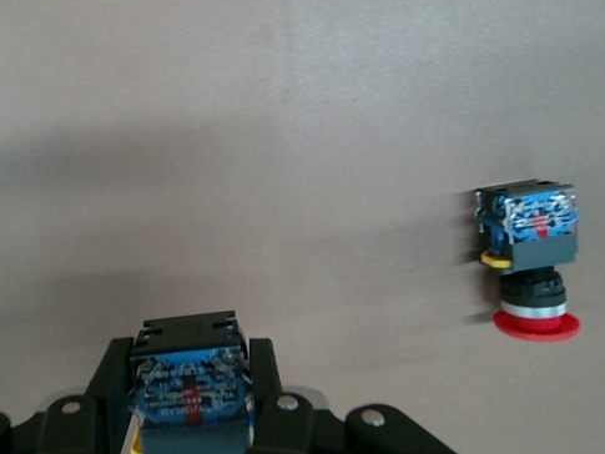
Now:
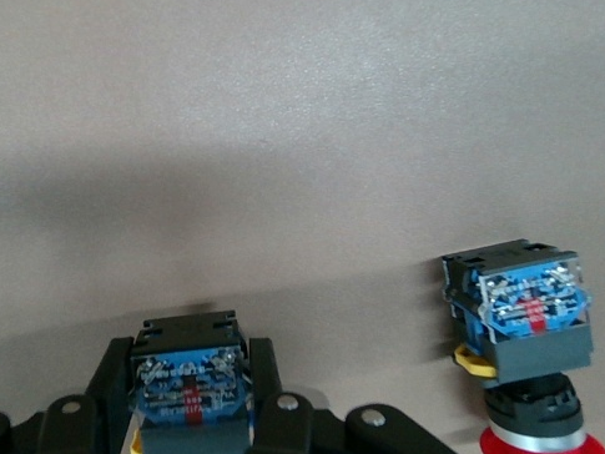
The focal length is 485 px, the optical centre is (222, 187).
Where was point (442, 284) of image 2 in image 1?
[474, 209]
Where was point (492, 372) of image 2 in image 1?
[508, 264]
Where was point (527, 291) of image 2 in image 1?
[537, 209]
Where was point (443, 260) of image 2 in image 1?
[477, 191]
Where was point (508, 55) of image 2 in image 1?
[536, 46]
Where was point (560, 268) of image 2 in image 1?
[560, 195]
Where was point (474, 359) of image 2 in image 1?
[496, 257]
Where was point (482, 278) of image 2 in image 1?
[507, 200]
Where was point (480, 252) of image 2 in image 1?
[505, 186]
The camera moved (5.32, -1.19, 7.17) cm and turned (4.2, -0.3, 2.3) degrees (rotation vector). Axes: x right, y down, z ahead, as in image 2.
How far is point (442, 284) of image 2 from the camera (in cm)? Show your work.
In image 1: (474, 209)
Lens distortion: small
With the camera's turn undone = (474, 209) rotated by (-4.2, 0.3, -2.3) degrees = (480, 235)
Shift in y = 235 - 284 = -49 px
Pixels from centre = 235 - 187 = 48 px
Depth = (focal length * move down - pixels from centre * move ahead) / shift = (485 * (-1.19) - 48 * 7.17) / (-49) = (-577.15 - 344.16) / (-49) = -921.31 / (-49) = 18.8 cm
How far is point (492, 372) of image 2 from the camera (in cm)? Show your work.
In image 1: (508, 264)
Lens distortion: small
With the camera's turn undone = (508, 264) rotated by (-4.2, 0.3, -2.3) degrees = (519, 289)
Shift in y = 289 - 372 = -83 px
Pixels from centre = 289 - 187 = 102 px
Depth = (focal length * move down - pixels from centre * move ahead) / shift = (485 * (-1.19) - 102 * 7.17) / (-83) = (-577.15 - 731.34) / (-83) = -1308.49 / (-83) = 15.8 cm
